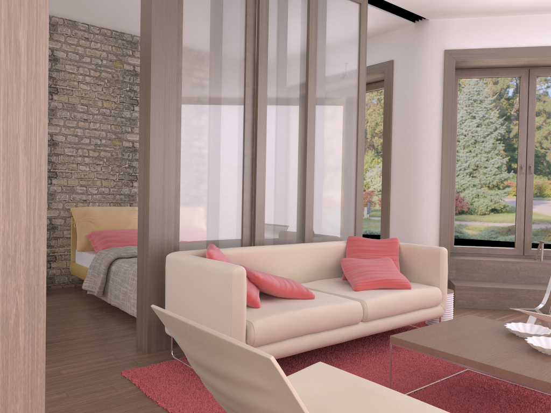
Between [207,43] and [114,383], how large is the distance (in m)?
2.60

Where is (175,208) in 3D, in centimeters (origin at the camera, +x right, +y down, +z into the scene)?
(-77, 1, 367)

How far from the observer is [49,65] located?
18.4 ft

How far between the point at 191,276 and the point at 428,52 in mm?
4062

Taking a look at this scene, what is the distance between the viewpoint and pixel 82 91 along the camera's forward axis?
586 centimetres

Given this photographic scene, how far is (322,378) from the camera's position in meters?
2.09

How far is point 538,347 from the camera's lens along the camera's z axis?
2392 mm

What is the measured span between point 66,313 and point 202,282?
229 cm

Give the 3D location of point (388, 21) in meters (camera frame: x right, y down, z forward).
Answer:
(1.33, -2.17, 5.60)

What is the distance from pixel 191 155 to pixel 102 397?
1856 millimetres

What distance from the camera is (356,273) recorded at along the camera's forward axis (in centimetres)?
387

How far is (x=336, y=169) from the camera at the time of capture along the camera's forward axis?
183 inches

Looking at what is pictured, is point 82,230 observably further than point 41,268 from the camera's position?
Yes

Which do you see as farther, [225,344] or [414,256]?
[414,256]

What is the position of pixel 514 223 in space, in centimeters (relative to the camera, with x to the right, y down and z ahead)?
(287, 21, 573)

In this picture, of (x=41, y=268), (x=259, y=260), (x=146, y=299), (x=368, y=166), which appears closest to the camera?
(x=41, y=268)

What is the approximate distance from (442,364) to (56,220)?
458 cm

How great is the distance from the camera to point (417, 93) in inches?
223

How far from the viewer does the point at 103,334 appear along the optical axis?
3.89 metres

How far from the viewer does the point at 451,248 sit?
5853 millimetres

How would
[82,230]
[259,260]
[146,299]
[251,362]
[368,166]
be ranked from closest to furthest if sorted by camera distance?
1. [251,362]
2. [146,299]
3. [259,260]
4. [82,230]
5. [368,166]

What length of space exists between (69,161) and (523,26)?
5.50m

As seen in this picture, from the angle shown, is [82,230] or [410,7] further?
[82,230]
